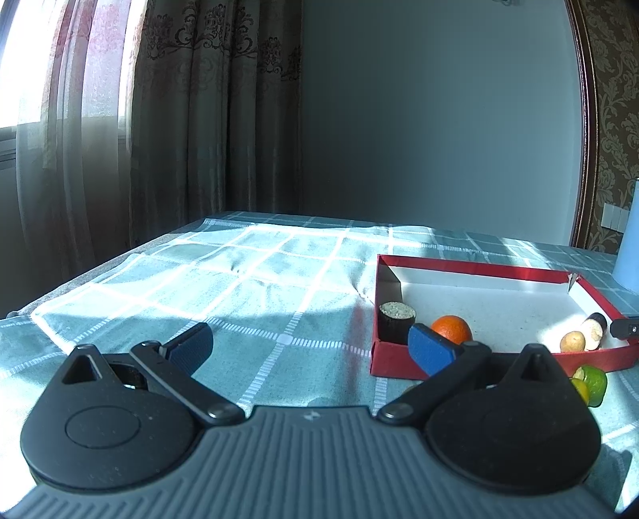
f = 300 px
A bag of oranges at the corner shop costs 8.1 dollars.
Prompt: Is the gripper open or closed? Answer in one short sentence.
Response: The gripper is open.

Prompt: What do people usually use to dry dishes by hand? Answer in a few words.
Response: A tea towel

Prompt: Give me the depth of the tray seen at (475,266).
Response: 35.3 centimeters

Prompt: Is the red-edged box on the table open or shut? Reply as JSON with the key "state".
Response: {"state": "open"}

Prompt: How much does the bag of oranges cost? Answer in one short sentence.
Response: The bag of oranges costs 8.1 dollars.

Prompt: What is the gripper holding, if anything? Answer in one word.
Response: Nothing

